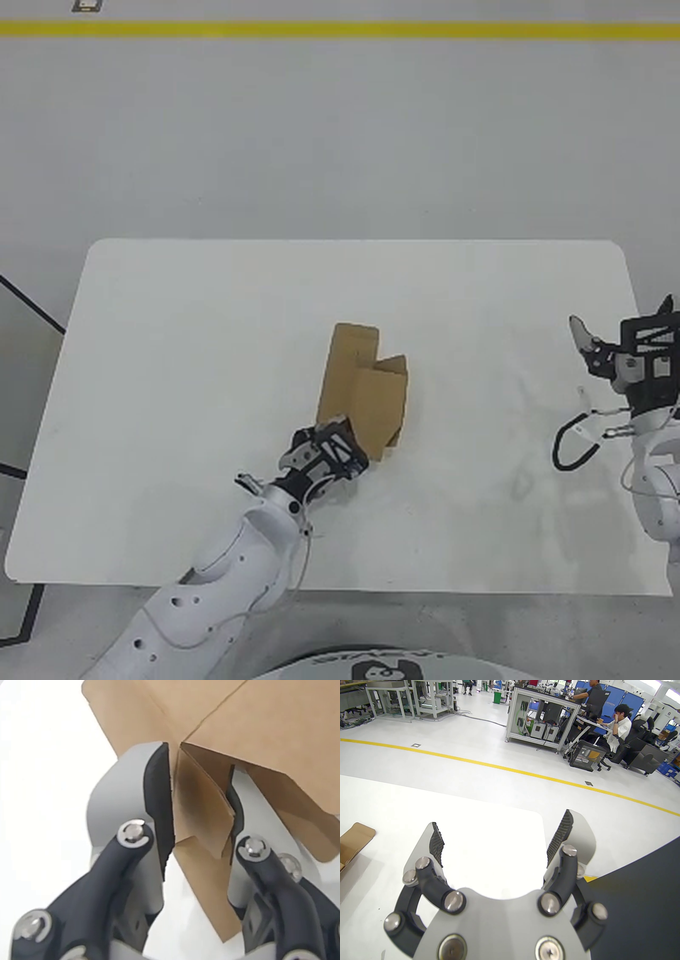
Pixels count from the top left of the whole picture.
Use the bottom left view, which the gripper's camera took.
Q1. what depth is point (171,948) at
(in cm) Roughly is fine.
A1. Approx. 17cm

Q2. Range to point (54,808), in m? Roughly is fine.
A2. Approx. 0.26m

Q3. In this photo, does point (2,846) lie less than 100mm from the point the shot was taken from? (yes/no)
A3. No

